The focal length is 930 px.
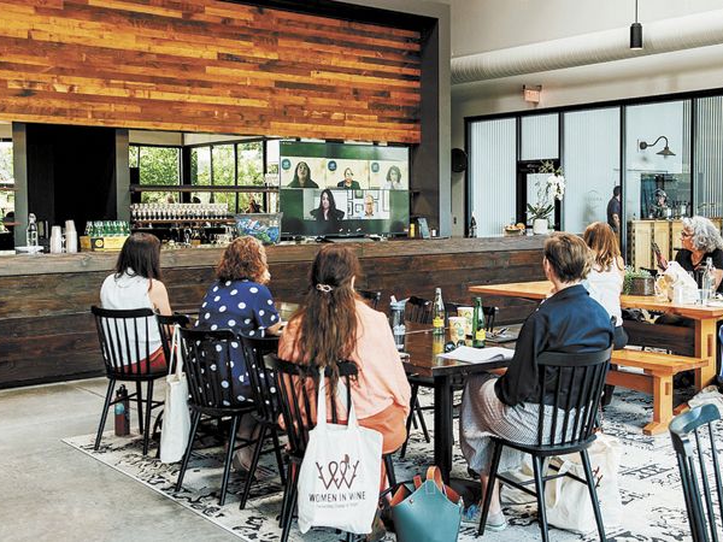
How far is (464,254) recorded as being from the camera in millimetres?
10257

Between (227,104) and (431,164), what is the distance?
282 centimetres

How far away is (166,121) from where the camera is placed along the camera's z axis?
9.22 metres

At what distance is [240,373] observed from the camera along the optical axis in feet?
15.3

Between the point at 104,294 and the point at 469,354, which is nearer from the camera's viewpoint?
the point at 469,354

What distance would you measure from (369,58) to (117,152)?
3.41m

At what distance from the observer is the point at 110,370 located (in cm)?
551

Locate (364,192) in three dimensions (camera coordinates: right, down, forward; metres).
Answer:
(0.04, -0.94, 11.07)

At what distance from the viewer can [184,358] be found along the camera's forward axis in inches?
186

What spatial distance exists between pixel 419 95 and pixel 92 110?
14.1 feet

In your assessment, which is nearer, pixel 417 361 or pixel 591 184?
pixel 417 361

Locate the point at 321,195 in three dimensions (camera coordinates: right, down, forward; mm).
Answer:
(-463, -868, 10694)

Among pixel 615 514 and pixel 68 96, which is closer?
pixel 615 514

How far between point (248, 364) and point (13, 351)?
3.65 meters

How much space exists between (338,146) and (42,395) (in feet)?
16.2

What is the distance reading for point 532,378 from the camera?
3848mm

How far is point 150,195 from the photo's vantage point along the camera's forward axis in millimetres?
13377

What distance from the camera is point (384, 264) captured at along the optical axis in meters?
9.47

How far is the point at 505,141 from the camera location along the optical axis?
15.2m

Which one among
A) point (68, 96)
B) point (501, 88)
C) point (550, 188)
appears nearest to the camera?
point (68, 96)

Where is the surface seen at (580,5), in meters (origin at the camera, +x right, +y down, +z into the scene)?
(3.12, -3.79, 13.10)

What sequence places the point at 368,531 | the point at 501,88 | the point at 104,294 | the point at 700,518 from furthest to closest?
the point at 501,88
the point at 104,294
the point at 368,531
the point at 700,518

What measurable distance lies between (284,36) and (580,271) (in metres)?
6.88
